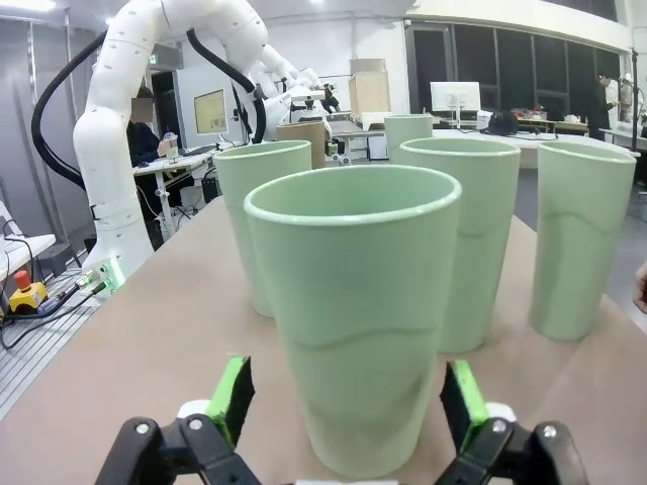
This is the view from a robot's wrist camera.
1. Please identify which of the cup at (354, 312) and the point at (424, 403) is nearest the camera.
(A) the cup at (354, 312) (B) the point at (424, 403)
A
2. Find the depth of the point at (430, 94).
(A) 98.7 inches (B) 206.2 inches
B
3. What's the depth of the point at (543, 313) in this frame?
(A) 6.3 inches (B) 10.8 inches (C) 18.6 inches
B
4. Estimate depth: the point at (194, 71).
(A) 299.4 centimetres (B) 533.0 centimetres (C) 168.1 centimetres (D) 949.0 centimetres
B
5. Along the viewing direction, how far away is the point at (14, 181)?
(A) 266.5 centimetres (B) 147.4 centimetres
A
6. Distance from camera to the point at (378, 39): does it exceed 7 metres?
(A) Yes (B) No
B
